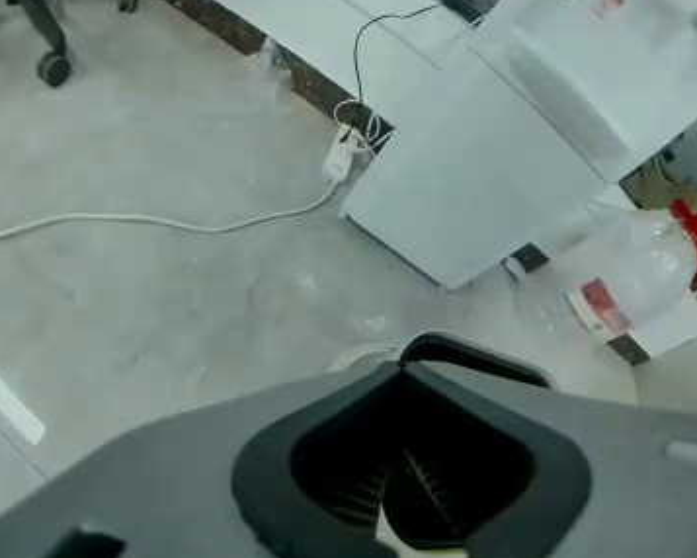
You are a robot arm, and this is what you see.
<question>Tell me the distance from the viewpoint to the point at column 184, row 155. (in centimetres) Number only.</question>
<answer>49.6</answer>
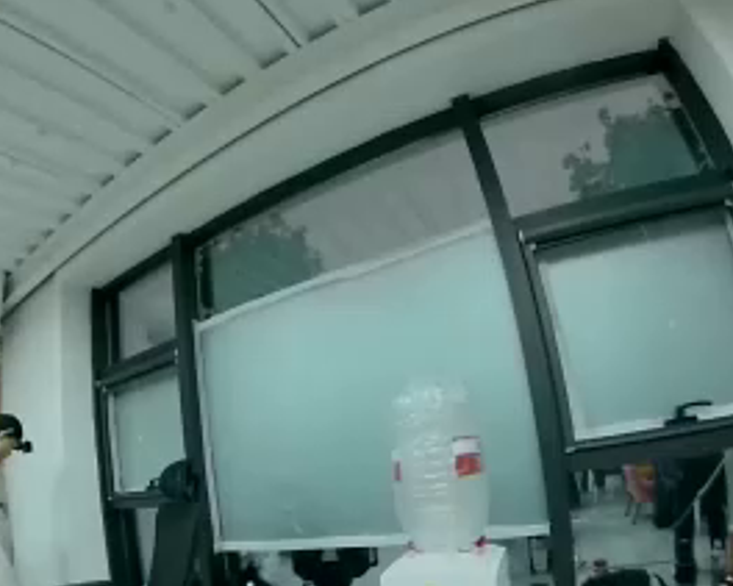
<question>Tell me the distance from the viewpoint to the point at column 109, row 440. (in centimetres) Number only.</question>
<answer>234.4</answer>
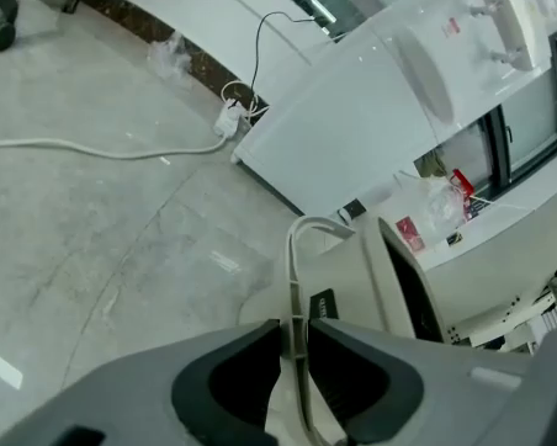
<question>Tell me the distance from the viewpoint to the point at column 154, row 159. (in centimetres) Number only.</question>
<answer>28.9</answer>
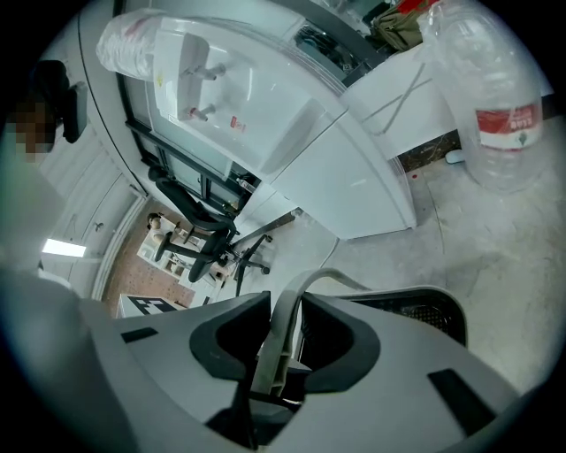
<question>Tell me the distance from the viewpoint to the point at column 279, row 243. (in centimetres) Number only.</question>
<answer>112.1</answer>
